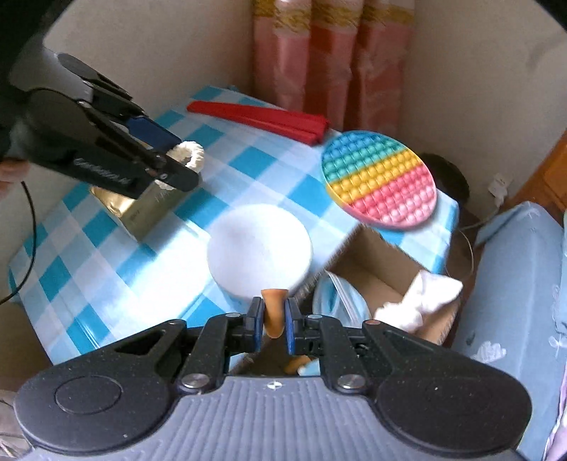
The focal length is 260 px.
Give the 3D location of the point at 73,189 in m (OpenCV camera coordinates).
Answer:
(-0.366, -0.097, 0.369)

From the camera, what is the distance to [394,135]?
0.966m

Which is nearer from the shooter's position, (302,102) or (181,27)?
(181,27)

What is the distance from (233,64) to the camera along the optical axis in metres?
0.533

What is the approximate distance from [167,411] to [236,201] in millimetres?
328

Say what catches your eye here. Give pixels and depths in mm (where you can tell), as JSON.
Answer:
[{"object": "blue-covered bed", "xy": [514, 284]}, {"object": "pink curtain", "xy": [333, 52], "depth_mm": 462}]

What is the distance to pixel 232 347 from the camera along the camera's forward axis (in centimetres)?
9.1

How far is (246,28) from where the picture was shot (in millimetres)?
478

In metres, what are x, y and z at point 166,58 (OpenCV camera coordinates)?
(-0.209, -0.353, 0.382)

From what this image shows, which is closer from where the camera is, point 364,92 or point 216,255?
point 216,255

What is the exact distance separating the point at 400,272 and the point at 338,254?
78 millimetres

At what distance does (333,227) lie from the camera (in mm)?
342

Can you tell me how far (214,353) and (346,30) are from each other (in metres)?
0.611

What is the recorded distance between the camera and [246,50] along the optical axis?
1.755 feet

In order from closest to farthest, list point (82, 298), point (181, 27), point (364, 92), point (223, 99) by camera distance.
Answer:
point (82, 298) < point (181, 27) < point (223, 99) < point (364, 92)

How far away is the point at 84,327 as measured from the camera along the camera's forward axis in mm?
257

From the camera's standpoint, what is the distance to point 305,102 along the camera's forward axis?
0.580 metres

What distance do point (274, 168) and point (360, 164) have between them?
13.6cm
